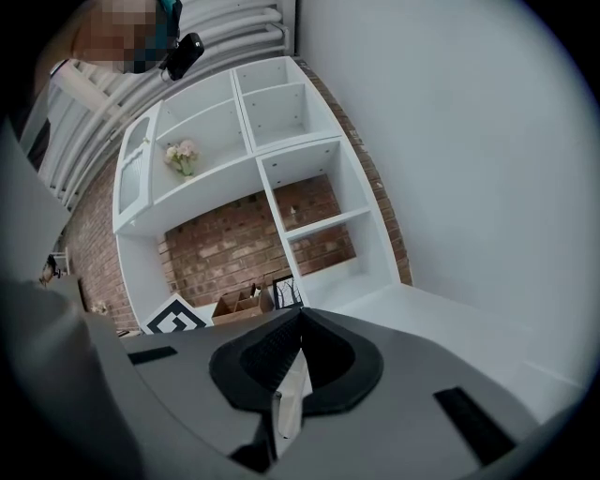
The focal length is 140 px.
Does the spot at pixel 403,167 appear closer to the camera than the spot at pixel 317,146 in this picture? Yes or no?
=> No.
Which of the two, the spot at pixel 223,149 or the spot at pixel 406,256, is further from the camera?
=> The spot at pixel 406,256.
What distance separates the spot at pixel 360,180 from the camera in cm?
=> 38.9 cm.
